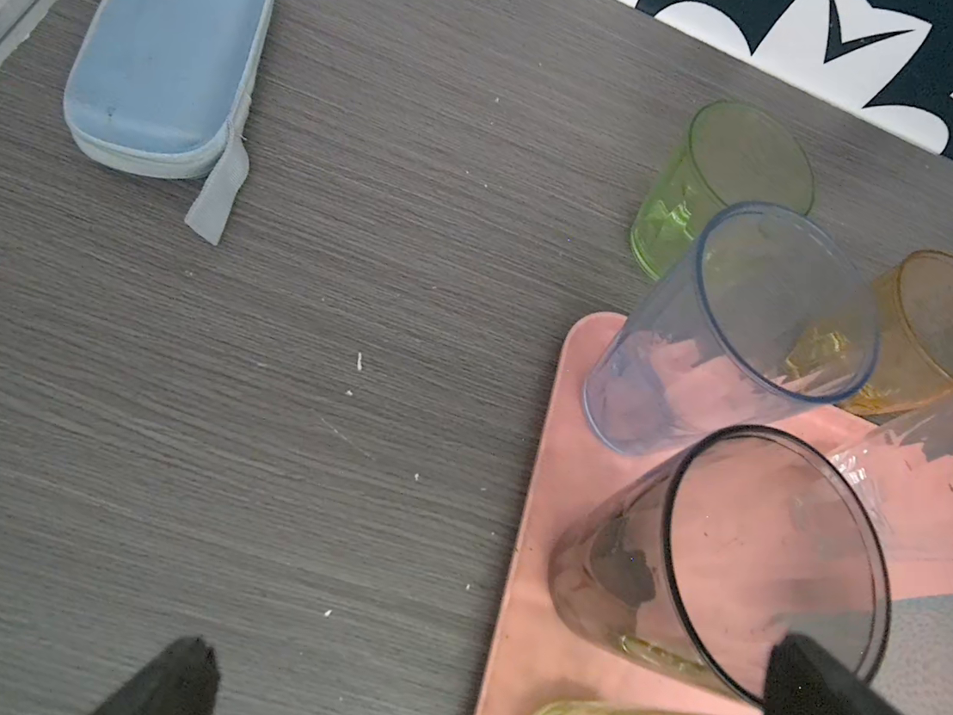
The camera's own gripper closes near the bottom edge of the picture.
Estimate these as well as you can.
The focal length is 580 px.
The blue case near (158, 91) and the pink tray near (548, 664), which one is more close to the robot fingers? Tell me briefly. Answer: It's the pink tray.
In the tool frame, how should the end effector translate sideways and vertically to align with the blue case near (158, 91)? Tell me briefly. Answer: You'd move 170 mm to the left and 62 mm up.
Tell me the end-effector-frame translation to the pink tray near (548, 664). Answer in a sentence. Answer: The gripper should go 33 mm to the right, 176 mm down and 129 mm forward.
